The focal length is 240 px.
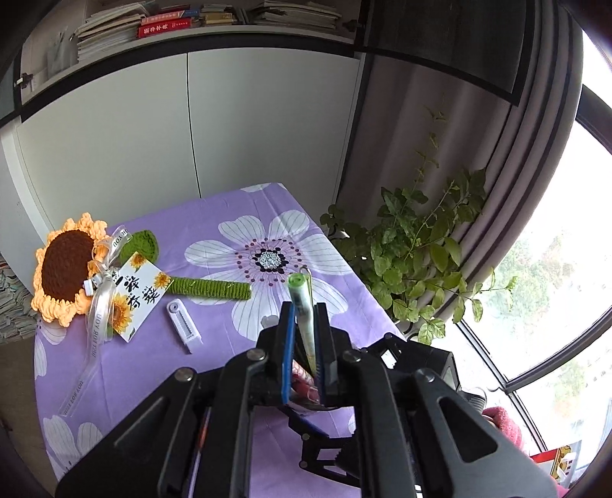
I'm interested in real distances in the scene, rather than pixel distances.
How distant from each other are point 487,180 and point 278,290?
0.597m

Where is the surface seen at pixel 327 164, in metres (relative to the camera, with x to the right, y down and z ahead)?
(0.078, -0.321, 0.837)

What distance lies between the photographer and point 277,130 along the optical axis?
2.102 ft

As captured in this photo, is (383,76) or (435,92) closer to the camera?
(435,92)

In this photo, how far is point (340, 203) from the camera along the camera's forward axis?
104.8cm

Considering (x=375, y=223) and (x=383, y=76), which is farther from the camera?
(x=375, y=223)

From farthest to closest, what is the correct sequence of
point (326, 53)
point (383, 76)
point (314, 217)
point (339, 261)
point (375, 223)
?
point (314, 217) > point (375, 223) > point (383, 76) > point (326, 53) > point (339, 261)

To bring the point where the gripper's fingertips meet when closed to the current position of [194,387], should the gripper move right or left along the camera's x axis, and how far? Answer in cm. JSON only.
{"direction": "left", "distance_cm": 3.7}

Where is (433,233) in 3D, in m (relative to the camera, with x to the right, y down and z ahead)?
(0.340, -0.046, 0.568)

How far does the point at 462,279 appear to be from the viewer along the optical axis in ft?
1.805

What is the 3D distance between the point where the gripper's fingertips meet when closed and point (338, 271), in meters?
0.235

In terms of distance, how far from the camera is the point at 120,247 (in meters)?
0.280

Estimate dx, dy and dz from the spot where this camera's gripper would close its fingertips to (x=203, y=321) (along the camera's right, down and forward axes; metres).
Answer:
(-0.134, 0.058, 0.144)

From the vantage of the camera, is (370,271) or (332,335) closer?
(332,335)

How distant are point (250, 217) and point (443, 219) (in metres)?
0.489

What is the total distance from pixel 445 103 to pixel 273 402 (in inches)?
28.35

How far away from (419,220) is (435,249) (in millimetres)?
93

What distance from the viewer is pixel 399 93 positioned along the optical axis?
23.10 inches

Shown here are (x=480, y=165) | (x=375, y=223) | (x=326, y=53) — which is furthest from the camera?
(x=375, y=223)

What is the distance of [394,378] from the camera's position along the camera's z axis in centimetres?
7.0

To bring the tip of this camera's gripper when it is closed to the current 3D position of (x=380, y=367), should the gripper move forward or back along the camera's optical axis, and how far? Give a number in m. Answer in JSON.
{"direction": "back", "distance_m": 0.058}

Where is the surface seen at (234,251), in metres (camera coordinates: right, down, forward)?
(-0.116, 0.003, 0.363)

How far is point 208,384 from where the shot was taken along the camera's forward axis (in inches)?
2.62

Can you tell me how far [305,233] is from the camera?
1.336 feet

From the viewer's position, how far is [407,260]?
0.589m

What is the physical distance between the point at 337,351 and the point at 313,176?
0.822 m

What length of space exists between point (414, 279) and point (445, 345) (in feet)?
1.651
